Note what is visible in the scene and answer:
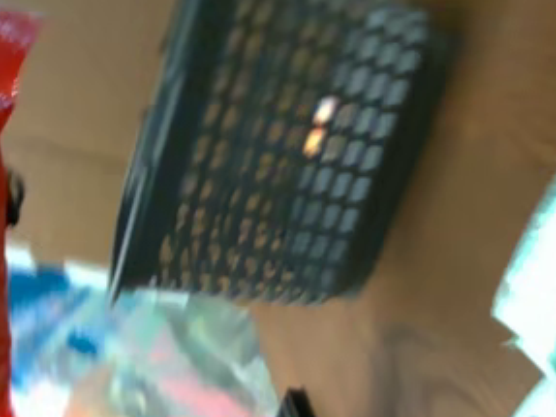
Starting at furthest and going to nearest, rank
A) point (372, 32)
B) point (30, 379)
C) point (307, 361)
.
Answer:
point (30, 379) → point (307, 361) → point (372, 32)

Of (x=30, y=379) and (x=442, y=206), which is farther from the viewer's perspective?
(x=30, y=379)

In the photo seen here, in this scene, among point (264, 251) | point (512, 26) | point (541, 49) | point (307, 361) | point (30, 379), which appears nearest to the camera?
point (541, 49)

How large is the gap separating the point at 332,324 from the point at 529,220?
14.09 inches

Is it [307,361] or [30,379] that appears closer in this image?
[307,361]

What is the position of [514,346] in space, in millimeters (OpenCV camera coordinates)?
(176, 102, 475)

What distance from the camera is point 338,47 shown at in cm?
61.1

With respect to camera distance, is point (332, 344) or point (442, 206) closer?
point (442, 206)

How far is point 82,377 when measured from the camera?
1.220 m

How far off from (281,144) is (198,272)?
0.160 metres

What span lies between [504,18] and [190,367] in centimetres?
90.7

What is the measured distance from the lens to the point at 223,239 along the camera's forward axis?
65.2cm

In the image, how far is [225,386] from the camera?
1.269 m

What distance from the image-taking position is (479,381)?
504 mm

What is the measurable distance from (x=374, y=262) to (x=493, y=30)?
277 mm

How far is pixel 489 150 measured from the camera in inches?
22.33

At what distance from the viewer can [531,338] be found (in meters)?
0.429

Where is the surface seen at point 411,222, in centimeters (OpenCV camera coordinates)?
(14.0, 1.4, 66.6)

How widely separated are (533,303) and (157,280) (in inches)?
14.39

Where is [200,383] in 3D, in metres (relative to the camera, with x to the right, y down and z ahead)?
(-0.156, 0.350, 1.261)

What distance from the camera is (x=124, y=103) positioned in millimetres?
955

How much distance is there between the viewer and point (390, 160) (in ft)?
2.212

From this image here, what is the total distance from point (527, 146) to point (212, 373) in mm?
898
